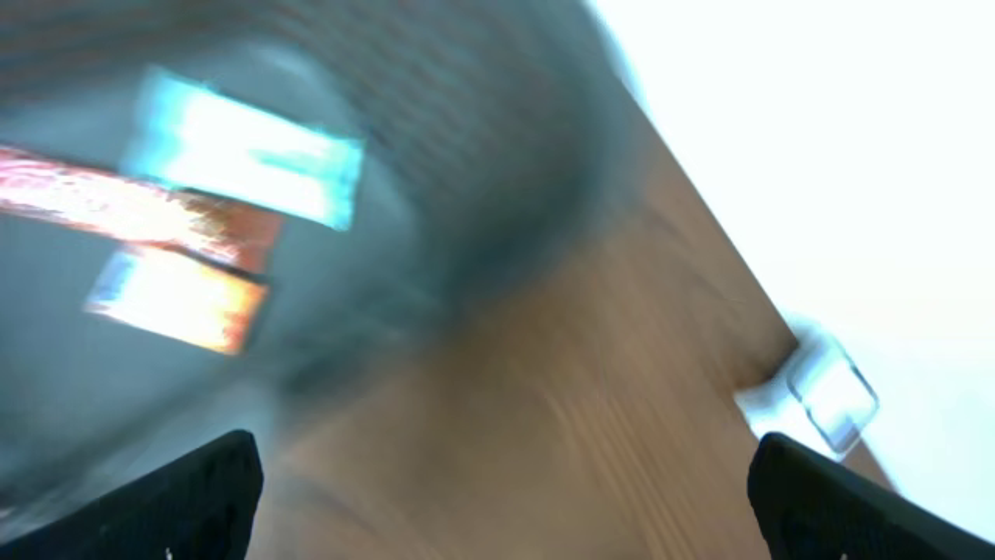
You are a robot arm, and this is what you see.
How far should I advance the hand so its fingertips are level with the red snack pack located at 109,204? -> 10.4 inches
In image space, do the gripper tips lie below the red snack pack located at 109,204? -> yes
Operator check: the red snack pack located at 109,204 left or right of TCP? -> left
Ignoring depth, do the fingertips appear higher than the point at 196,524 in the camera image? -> yes
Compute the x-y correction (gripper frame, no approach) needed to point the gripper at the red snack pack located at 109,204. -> left by 10.7 inches / down by 1.3 inches
